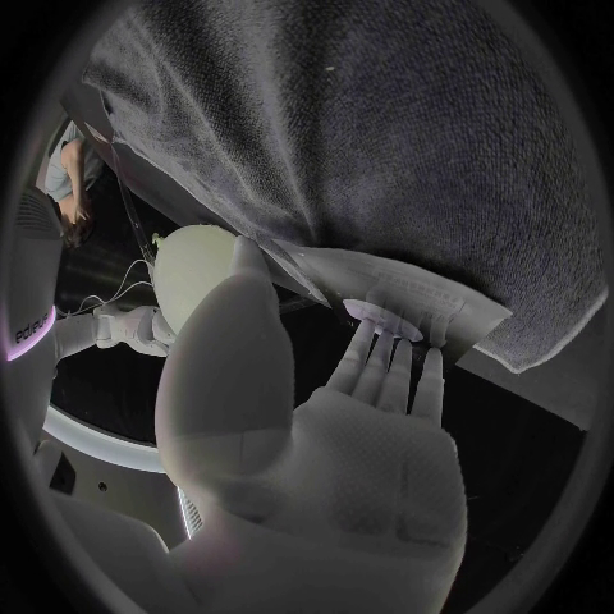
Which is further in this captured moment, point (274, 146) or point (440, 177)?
point (274, 146)

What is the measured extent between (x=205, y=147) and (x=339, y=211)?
0.280 feet

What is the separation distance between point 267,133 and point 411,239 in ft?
0.235

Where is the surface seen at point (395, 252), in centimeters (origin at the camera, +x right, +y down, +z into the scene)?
(4.7, -2.3, 8.4)

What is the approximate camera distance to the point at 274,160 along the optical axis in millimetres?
69

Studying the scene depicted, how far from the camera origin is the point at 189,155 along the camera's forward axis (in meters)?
0.087

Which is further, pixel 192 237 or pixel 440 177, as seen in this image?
pixel 192 237

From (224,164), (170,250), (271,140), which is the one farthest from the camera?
(170,250)

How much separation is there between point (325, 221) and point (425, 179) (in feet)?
0.188

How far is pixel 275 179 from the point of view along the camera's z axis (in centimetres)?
8.1

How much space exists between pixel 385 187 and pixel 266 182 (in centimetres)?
6.3

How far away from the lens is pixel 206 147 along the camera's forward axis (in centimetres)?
7.6

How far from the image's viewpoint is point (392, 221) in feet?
0.222

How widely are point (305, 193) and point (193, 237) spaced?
20.9 centimetres

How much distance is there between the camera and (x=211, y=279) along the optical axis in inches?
8.57

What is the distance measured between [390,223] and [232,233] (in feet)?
0.779

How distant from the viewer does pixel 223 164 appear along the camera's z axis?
8.6cm

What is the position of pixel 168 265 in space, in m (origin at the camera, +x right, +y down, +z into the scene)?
(-0.197, -0.047, 0.196)

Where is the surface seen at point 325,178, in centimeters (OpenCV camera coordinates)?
(0.7, -4.4, 6.7)

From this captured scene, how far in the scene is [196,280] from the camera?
8.27 inches

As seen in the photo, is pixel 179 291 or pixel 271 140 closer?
pixel 271 140

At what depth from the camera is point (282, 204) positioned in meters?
0.101

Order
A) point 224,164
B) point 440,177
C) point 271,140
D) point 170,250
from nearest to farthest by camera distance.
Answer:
1. point 440,177
2. point 271,140
3. point 224,164
4. point 170,250
